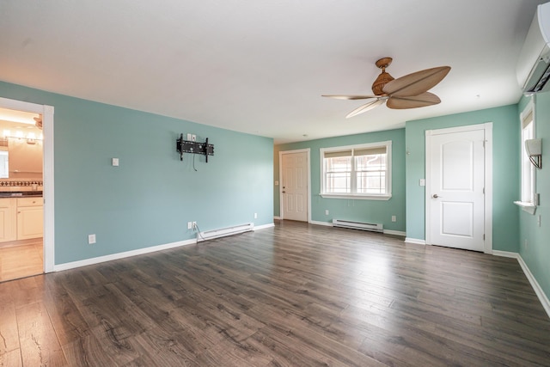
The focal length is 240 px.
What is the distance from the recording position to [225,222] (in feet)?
17.3

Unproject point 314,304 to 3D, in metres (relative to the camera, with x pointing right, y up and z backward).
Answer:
(0.38, -1.17, -2.28)

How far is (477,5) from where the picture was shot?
5.21 feet

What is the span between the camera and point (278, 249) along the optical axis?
4.16 meters

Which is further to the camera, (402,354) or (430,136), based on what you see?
(430,136)

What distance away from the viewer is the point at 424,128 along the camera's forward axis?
4453mm

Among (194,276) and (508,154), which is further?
(508,154)

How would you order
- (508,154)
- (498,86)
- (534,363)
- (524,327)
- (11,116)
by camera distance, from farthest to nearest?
1. (11,116)
2. (508,154)
3. (498,86)
4. (524,327)
5. (534,363)

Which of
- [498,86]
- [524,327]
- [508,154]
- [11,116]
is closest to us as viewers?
[524,327]

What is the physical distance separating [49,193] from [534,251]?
19.6 ft

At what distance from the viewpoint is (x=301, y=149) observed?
709 cm

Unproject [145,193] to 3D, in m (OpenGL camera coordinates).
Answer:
(-2.19, -0.17, -3.99)

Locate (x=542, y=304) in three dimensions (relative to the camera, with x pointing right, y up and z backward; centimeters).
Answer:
(255, -116, -225)

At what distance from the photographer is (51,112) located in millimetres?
3111

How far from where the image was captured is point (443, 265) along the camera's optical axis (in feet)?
11.0

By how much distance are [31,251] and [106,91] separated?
3.23 meters

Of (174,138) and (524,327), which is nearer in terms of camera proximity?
(524,327)

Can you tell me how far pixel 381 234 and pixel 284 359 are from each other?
4.50 metres

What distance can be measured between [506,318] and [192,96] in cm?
415

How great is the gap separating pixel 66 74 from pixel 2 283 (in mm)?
2593

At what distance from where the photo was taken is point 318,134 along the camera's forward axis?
19.7 feet

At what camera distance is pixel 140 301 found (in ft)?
7.75

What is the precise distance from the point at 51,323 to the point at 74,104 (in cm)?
278
